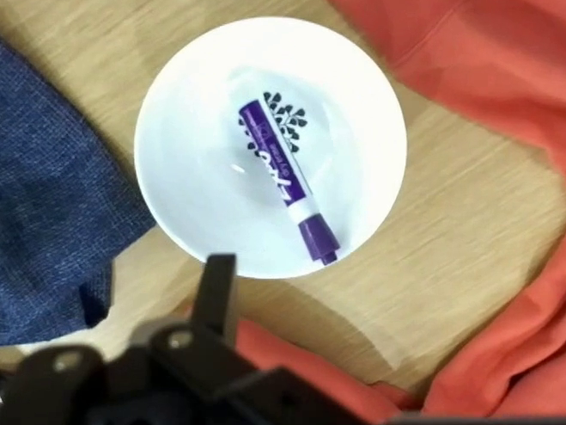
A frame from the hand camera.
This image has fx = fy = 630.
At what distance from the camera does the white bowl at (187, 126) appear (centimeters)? about 37.7 cm
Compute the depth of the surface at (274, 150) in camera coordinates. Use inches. about 14.3 in
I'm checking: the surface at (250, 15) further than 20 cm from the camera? yes
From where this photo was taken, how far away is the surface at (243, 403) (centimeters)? about 9.0 cm
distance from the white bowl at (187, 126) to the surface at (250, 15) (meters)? about 0.075 m
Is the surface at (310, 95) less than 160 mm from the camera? no
